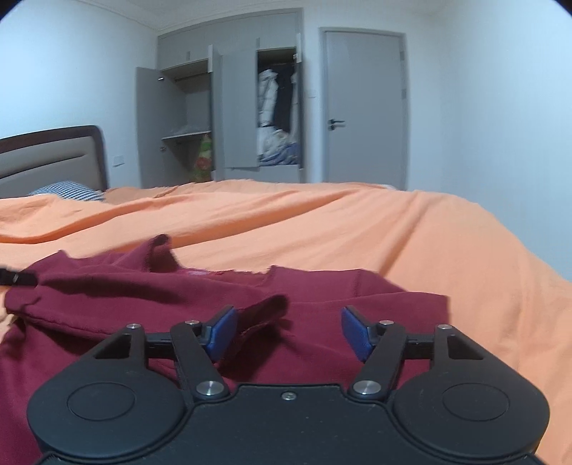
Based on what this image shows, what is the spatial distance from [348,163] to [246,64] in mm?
1470

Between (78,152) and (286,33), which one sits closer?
(78,152)

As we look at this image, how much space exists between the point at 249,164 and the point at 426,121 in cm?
185.8

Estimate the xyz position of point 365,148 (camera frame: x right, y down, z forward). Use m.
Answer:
(0.765, -0.961, 2.480)

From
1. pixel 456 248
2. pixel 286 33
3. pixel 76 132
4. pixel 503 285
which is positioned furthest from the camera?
pixel 286 33

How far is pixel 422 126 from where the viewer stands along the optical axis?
2259 millimetres

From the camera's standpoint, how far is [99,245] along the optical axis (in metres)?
0.41

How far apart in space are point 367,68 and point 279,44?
2.997 feet

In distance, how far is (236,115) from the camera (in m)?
2.47

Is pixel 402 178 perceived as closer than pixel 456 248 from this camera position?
No

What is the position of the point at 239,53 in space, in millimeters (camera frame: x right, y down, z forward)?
(-498, -1972, 2217)

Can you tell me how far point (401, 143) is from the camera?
2398mm

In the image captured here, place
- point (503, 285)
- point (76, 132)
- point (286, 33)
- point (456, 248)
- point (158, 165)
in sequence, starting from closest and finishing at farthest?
point (503, 285) < point (456, 248) < point (76, 132) < point (286, 33) < point (158, 165)

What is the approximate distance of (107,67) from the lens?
1.77 metres

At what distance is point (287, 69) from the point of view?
2315 millimetres

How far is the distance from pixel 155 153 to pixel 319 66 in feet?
6.82

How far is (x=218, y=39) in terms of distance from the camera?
2.17 metres

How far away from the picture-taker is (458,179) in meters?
1.88

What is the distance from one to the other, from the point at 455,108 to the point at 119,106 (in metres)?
3.20

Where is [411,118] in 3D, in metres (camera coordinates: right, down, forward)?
(1.221, -1.259, 2.260)

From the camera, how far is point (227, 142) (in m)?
2.58

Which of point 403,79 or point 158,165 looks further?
point 158,165

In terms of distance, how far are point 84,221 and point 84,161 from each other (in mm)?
1619
